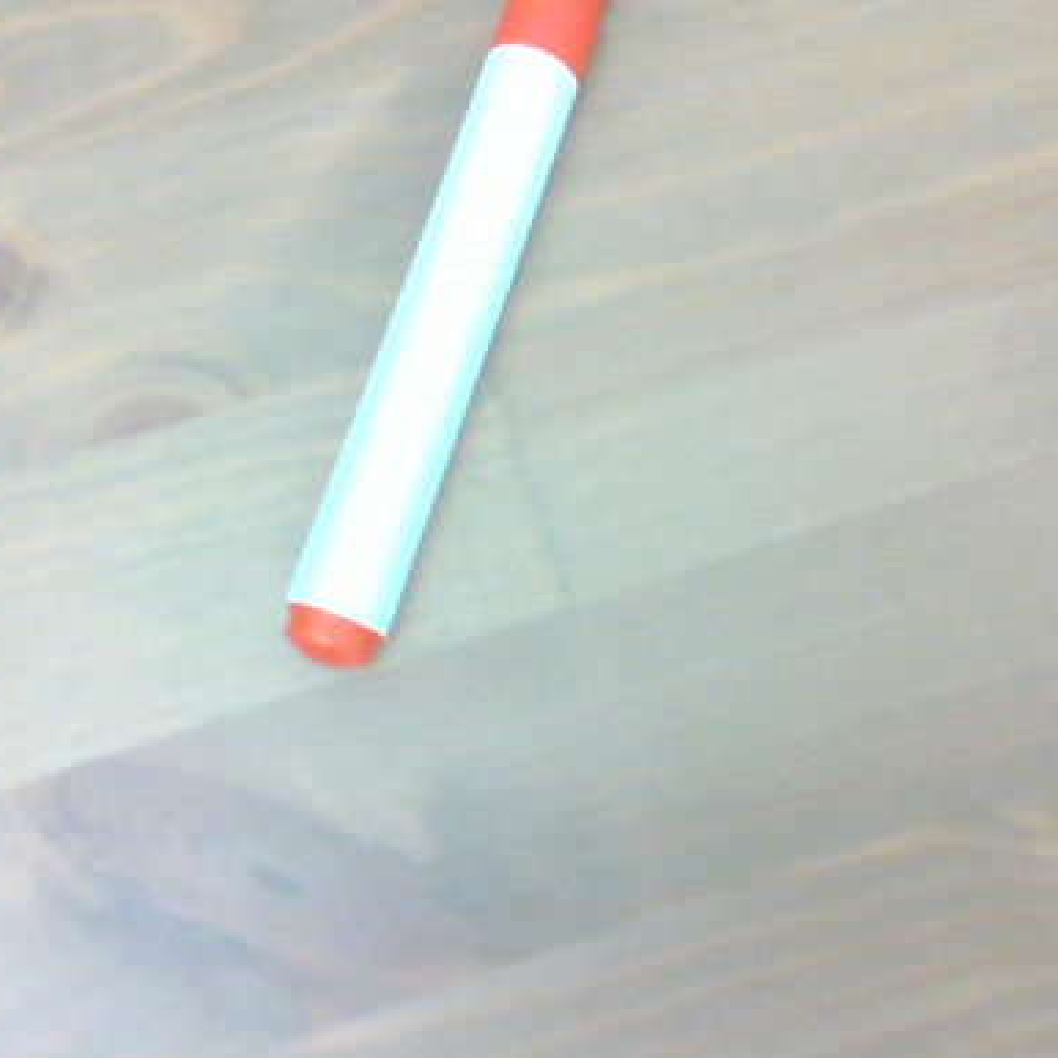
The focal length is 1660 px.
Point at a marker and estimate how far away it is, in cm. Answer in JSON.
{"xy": [357, 560], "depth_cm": 23.7}
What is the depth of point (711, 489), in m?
0.255
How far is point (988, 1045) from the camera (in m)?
0.235
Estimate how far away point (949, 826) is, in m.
0.243
